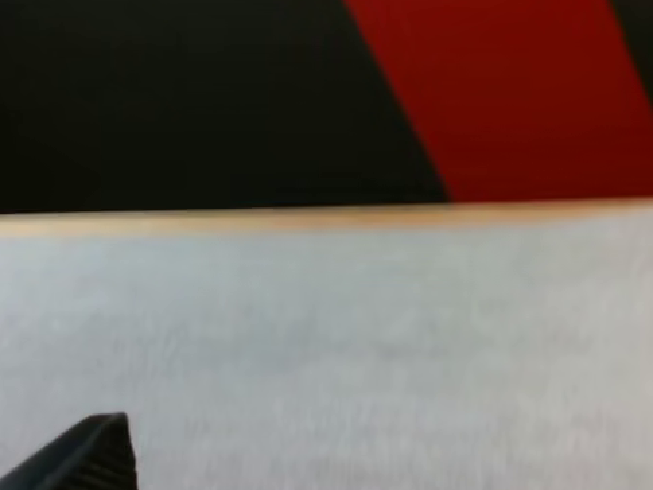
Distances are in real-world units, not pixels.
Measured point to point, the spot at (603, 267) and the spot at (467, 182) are 13.7 inches apart.
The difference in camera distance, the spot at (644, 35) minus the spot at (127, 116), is -9.0 inches.
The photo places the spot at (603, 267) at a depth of 26.9 inches.
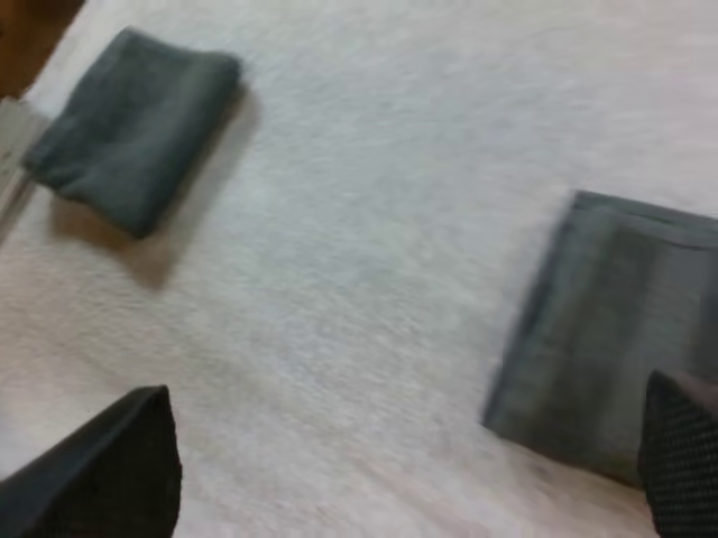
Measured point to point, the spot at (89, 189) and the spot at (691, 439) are 19.5 inches apart.
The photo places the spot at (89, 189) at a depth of 20.1 inches.
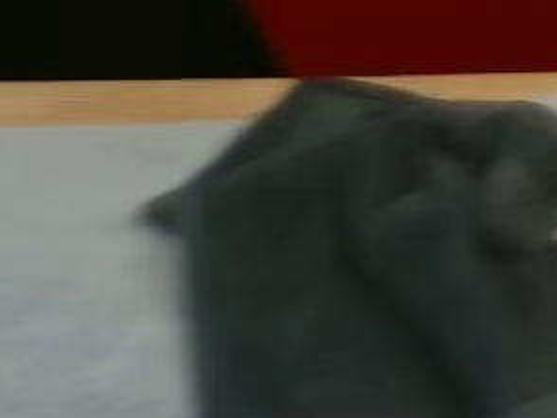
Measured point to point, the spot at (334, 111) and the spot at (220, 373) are 5.9 inches apart.
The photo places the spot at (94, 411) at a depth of 19.5 inches.
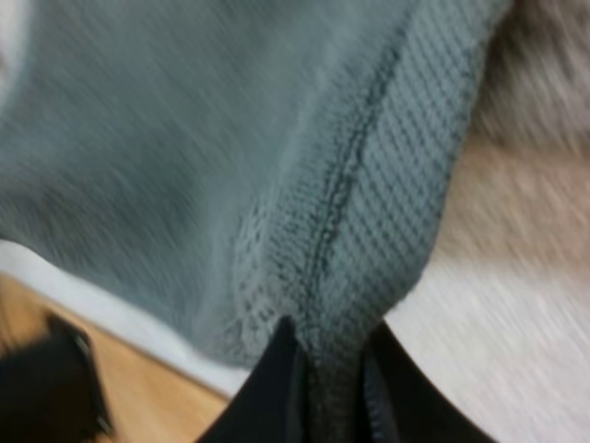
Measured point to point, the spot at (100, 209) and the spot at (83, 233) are 0.9 inches apart.
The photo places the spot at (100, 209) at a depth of 12.3 inches.
